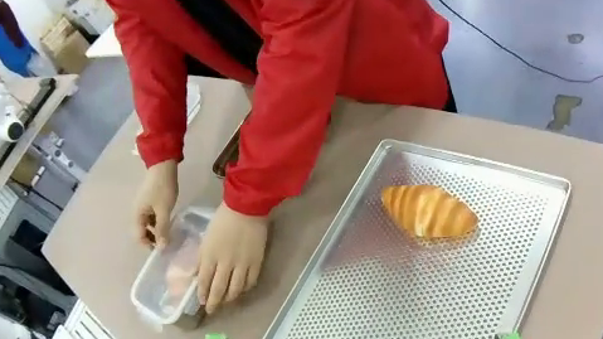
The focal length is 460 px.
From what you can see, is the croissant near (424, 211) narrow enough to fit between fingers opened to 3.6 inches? yes
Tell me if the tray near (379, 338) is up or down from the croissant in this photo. down
